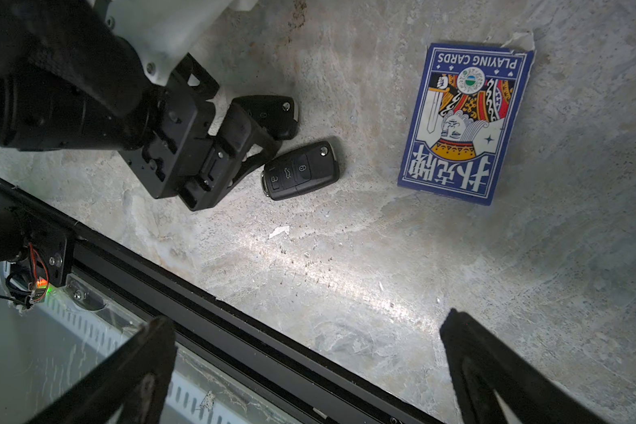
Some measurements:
how far should the hand go to the side and up or down to be in front of the black car key @ column 306, row 169
(in mm) A rough figure will do.
Approximately 3 mm to the left and 16 mm up.
If the hand keeps moving straight where it points, how far until the fingertips are level with the black car key @ column 306, row 169? (in mm) A rough figure will do.
Approx. 154 mm.
